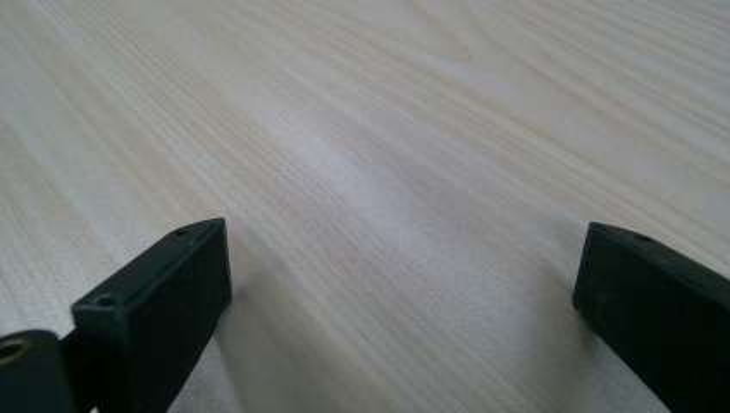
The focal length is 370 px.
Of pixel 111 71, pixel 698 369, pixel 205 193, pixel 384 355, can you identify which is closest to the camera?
pixel 698 369

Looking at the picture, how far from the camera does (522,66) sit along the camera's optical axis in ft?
0.45

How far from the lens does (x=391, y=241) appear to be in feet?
0.35

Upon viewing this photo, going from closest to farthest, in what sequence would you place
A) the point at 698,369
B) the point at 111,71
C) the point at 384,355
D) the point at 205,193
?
the point at 698,369, the point at 384,355, the point at 205,193, the point at 111,71

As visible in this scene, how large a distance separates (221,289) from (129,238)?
4.5cm

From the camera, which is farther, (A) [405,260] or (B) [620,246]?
(A) [405,260]

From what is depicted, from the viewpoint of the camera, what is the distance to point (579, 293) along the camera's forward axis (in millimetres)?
92

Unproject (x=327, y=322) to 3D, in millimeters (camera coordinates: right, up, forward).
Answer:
(-9, -29, 96)

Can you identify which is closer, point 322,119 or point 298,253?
point 298,253

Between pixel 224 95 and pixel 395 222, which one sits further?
pixel 224 95

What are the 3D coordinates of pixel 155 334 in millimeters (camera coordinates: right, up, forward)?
(-31, -19, 55)

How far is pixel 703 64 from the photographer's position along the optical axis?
136 millimetres

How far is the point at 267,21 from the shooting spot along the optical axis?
148 mm

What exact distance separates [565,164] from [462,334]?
6.4 cm

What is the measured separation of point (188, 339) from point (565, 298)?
90 mm

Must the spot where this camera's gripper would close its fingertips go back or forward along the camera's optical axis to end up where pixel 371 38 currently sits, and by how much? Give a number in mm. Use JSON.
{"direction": "forward", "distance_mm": 31}

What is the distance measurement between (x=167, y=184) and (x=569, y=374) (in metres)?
0.12

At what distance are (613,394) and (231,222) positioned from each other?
10.7 centimetres

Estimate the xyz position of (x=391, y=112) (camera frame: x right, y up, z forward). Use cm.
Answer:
(1.0, 3.2, 12.7)

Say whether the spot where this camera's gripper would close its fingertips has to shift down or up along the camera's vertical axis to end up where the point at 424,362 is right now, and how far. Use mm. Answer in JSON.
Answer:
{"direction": "down", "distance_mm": 30}

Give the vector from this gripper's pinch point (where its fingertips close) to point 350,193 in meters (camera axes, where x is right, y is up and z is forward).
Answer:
(-0.013, 0.012, 0.000)

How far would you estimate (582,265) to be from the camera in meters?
0.08

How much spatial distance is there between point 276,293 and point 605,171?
0.346 ft

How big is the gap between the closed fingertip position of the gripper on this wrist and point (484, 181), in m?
0.03

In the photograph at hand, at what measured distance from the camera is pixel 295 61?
5.44 inches

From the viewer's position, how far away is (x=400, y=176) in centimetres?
11.5

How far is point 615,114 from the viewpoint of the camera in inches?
4.97
